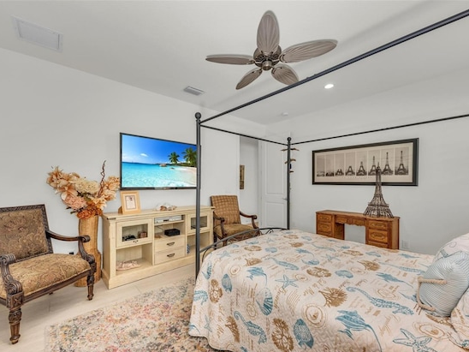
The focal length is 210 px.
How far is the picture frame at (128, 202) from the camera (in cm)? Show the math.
Endpoints: (130, 190), (130, 214)
Actual size ≈ 32.0 cm
Size in the image = 214 - 190 = 24 px
Distance = focal length × actual size / size in the image = 210 × 32.0 / 24 = 280.0 cm
